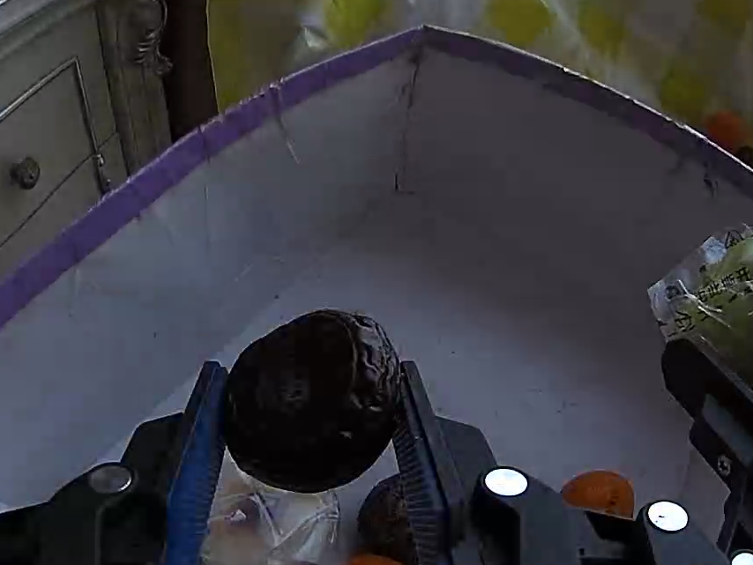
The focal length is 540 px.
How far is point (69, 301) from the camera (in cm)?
17.1
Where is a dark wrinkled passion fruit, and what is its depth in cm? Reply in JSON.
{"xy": [310, 414], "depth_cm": 10.3}
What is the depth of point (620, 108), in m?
0.238
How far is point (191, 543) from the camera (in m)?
0.074
